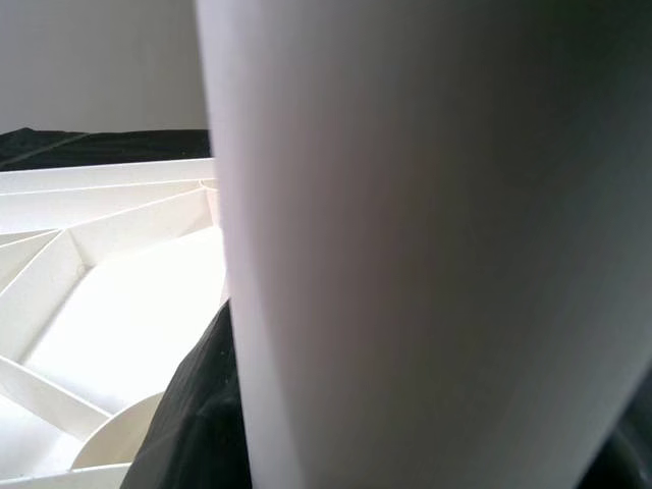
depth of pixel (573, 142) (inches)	1.8
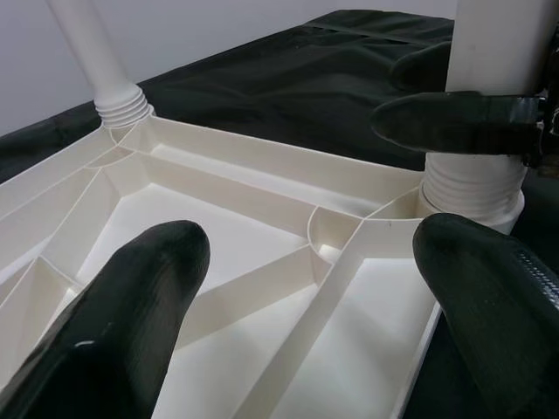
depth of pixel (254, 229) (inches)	10.2
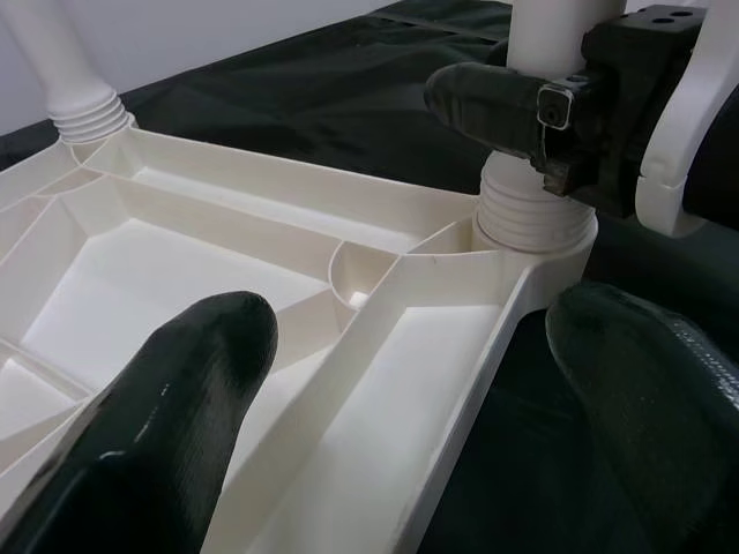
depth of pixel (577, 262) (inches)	8.4
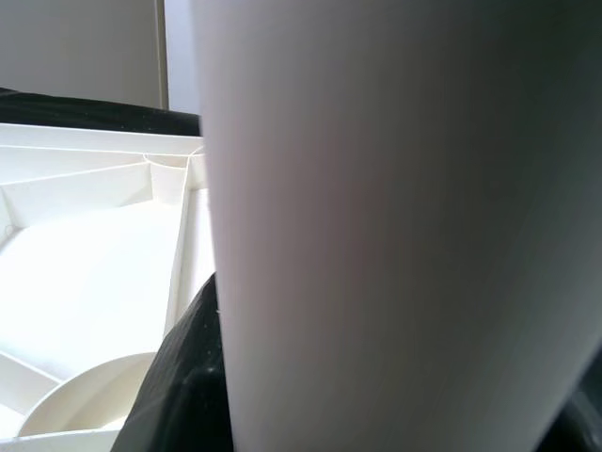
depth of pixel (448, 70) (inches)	1.8
